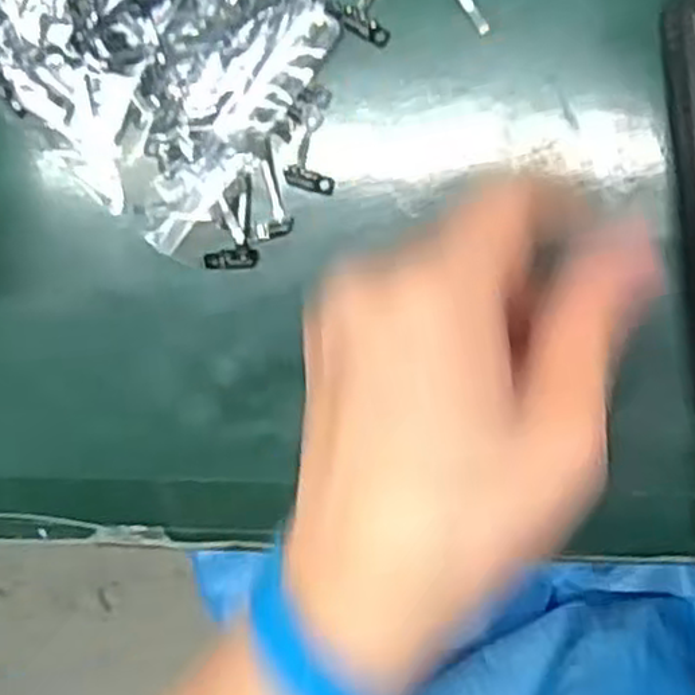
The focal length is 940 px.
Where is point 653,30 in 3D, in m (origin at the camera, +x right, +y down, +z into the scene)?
(0.101, -0.106, 0.307)

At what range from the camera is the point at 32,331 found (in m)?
0.350

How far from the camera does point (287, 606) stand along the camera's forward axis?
0.249 m

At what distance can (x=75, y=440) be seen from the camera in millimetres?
354

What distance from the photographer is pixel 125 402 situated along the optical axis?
0.348 metres

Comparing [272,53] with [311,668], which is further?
[272,53]

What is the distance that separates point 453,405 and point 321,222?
13.4 cm

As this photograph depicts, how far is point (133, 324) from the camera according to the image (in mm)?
341

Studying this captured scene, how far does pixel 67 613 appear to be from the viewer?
121.5 centimetres

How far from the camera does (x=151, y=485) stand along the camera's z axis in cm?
35.3

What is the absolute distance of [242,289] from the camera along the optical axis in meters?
0.336

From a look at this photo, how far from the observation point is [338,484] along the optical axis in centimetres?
23.4

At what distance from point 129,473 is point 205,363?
0.173 ft

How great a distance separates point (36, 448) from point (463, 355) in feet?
0.675

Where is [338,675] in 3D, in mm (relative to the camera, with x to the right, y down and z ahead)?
(-3, 78, 235)

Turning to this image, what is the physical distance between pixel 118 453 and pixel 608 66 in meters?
0.222

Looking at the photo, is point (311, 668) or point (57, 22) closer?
point (311, 668)

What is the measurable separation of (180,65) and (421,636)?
204 mm

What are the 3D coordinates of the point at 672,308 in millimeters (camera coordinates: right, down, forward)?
(112, -14, 329)

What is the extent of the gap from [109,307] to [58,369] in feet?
0.107
